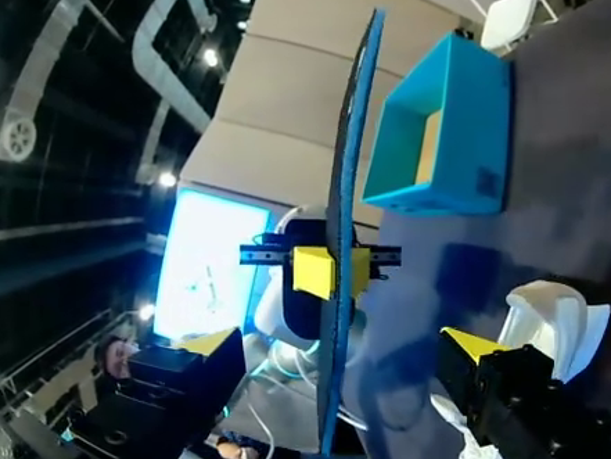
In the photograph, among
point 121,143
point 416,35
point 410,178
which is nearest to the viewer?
point 410,178

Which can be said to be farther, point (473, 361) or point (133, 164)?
point (133, 164)

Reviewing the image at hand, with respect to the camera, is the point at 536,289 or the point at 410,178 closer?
the point at 536,289

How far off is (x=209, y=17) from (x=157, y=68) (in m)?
1.532

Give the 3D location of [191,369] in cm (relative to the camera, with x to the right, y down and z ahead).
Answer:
(-3.8, 4.4, 8.1)

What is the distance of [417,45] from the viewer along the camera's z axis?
208.4 cm

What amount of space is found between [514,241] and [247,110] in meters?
2.281

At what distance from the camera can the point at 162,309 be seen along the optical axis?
1790 millimetres

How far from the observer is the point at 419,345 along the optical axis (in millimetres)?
538

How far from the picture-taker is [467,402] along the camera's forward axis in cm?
7.6

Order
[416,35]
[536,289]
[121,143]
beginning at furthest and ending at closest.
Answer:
[121,143], [416,35], [536,289]

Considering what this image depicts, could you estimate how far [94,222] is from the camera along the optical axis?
13.043ft

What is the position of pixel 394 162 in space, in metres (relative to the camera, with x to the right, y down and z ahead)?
(0.234, -0.178, 0.738)

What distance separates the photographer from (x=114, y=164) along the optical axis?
4.089 meters

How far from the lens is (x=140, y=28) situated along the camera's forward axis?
3282 mm

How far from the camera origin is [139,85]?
12.989 feet

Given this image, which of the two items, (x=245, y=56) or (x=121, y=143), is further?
(x=121, y=143)

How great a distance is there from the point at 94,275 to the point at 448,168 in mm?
5590

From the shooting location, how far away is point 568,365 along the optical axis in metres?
0.163

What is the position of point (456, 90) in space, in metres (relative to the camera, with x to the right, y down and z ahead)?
(0.230, -0.218, 0.374)

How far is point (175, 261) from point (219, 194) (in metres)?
0.542

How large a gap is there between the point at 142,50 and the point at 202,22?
1531 mm

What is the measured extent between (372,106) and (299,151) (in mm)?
736
